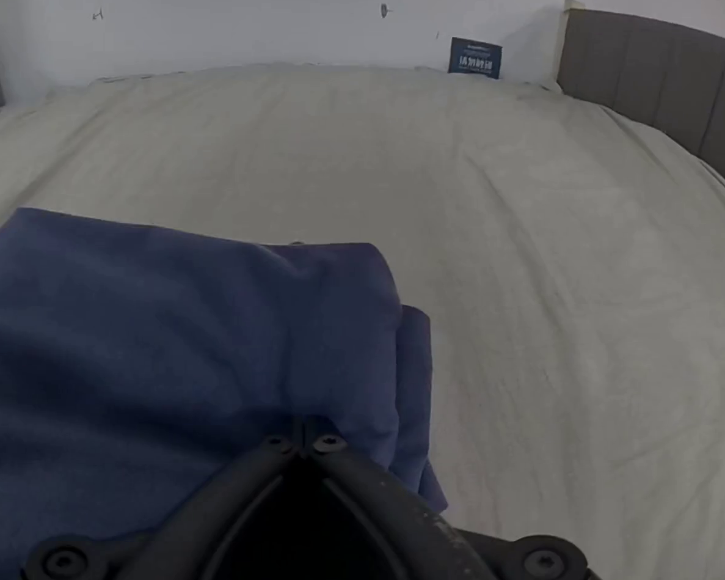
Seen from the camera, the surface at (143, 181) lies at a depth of 24.8cm.
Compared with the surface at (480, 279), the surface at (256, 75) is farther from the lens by 44.7cm.
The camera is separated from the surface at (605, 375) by 15.4cm.
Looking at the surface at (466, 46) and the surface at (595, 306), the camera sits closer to the surface at (595, 306).
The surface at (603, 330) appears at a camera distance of 17.7cm.
